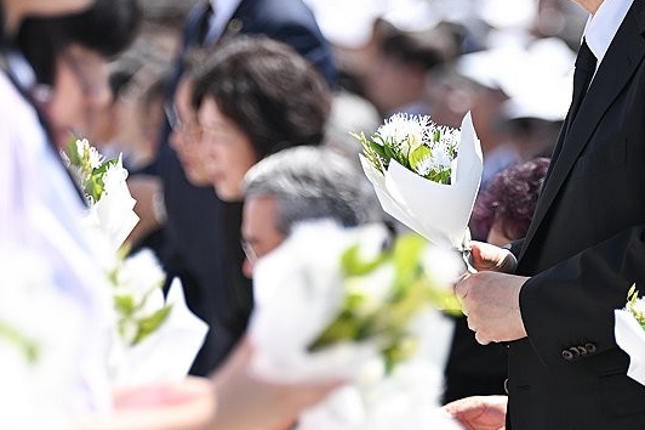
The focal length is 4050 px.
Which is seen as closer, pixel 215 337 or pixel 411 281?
pixel 411 281

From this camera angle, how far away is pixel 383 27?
2248 cm

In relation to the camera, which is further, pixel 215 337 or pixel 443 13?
pixel 443 13

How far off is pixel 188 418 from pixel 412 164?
2.99m

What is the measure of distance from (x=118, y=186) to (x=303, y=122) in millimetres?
3300

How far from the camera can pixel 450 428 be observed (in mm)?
5420

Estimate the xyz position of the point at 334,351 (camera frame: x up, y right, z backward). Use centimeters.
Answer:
(-16, 1, -486)

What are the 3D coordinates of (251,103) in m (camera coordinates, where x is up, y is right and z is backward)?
(0.30, -0.19, -11.14)

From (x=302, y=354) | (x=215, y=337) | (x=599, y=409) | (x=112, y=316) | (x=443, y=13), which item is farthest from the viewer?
(x=443, y=13)

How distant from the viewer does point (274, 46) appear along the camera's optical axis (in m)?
11.5

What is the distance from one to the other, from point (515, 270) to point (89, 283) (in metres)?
2.79

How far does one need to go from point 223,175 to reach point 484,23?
53.8 feet

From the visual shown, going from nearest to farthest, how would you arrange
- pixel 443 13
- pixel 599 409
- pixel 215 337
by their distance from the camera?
pixel 599 409
pixel 215 337
pixel 443 13

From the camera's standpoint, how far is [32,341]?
4.55 metres

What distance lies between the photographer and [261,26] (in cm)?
1289

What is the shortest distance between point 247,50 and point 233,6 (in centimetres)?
175

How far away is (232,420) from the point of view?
497cm

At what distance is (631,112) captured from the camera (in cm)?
762

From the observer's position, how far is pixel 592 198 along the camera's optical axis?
7697 mm

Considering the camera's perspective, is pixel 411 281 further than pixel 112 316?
No

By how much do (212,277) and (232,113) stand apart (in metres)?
0.91

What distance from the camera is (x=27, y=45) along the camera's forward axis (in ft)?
19.9

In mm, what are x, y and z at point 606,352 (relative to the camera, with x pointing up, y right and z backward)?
(-255, 527, -7515)
